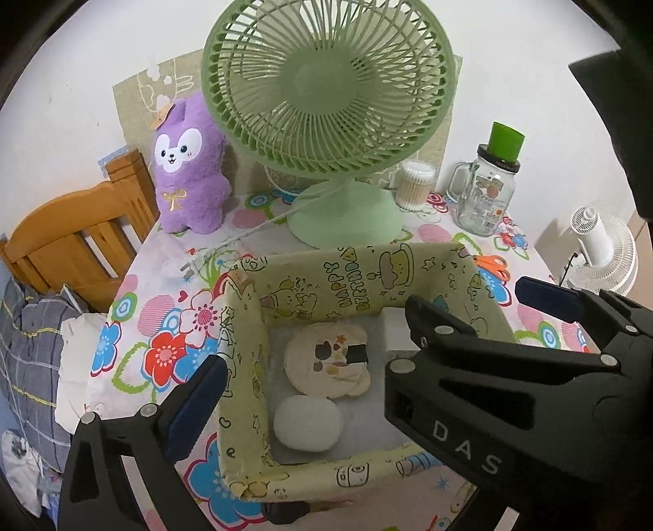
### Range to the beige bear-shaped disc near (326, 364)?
Roughly 21.7 cm

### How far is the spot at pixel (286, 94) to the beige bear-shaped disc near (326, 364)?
Roughly 22.7 cm

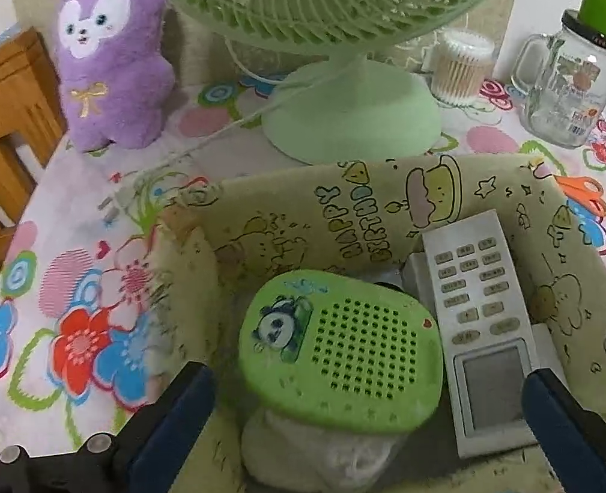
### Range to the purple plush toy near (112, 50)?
Roughly 27.4 cm

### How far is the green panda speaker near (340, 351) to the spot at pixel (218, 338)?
Roughly 6.7 cm

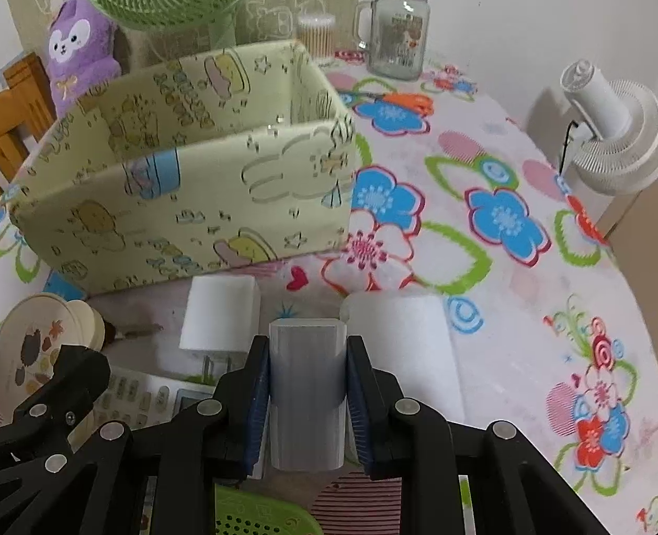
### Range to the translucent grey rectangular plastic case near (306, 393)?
Roughly 10.5 cm

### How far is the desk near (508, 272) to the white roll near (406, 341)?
Roughly 11.7 cm

